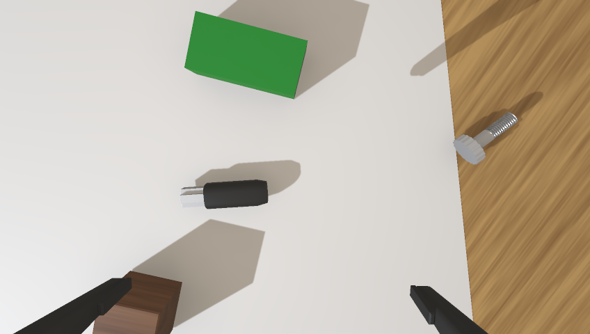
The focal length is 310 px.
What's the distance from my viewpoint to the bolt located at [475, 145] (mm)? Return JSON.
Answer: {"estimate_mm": 178}
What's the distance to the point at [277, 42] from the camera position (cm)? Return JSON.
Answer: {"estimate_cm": 16.6}
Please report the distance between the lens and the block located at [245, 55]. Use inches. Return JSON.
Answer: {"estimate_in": 6.6}
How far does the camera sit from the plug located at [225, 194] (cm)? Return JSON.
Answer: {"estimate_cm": 18.6}
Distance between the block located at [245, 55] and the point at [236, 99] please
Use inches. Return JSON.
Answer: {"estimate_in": 1.3}
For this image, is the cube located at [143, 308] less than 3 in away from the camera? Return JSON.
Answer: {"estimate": false}
